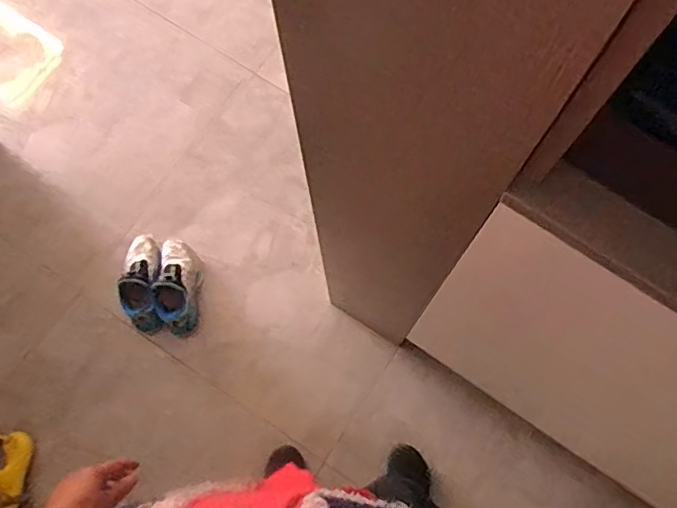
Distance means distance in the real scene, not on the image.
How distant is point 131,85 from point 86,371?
89.4 cm

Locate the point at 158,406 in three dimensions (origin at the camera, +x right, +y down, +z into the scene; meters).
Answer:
(-0.483, 0.412, 1.434)

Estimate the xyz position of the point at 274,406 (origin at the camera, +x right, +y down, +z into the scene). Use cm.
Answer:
(-17.0, 40.9, 140.8)

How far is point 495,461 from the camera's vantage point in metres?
1.373

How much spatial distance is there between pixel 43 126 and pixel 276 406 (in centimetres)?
105.8

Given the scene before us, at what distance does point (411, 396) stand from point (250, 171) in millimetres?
796

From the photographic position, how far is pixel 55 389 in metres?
1.451

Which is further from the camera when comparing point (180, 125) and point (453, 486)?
point (180, 125)

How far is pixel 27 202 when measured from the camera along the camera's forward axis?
1.587m

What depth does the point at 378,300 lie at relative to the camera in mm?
1367

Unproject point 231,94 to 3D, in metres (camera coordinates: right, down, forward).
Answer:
(-0.325, -0.483, 1.703)

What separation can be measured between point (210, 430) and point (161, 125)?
2.987ft

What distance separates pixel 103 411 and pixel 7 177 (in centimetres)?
74.2

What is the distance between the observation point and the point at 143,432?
1.422 m

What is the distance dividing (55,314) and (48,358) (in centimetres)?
12.3

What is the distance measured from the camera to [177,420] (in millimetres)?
1421

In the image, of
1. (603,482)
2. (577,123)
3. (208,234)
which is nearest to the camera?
(577,123)

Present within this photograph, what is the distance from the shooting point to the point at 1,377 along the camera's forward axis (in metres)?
1.473

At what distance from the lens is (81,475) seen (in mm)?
618

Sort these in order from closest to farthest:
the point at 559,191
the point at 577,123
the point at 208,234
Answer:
the point at 577,123, the point at 559,191, the point at 208,234

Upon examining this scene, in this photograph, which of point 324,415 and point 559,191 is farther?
point 324,415

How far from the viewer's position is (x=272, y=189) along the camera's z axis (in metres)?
1.587

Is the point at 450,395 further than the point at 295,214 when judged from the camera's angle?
No
